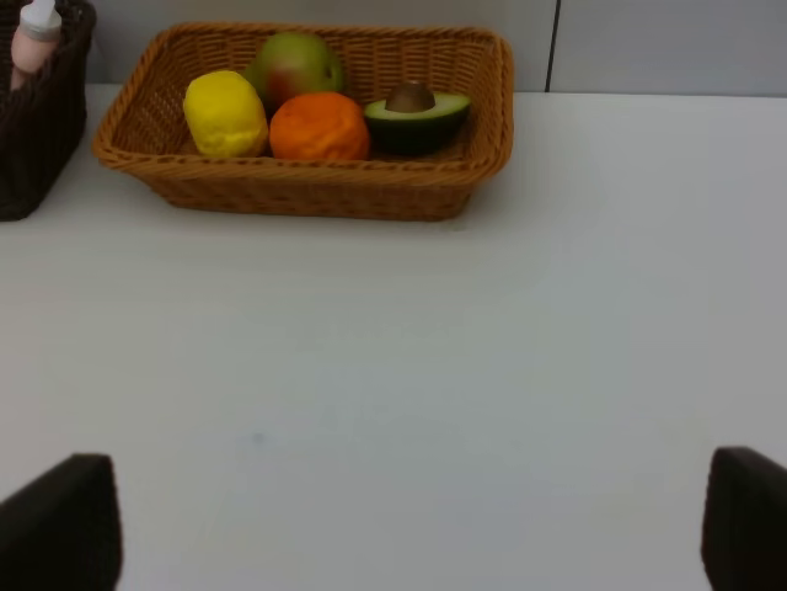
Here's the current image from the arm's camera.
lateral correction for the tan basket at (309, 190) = left
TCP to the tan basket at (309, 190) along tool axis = 42.1 cm
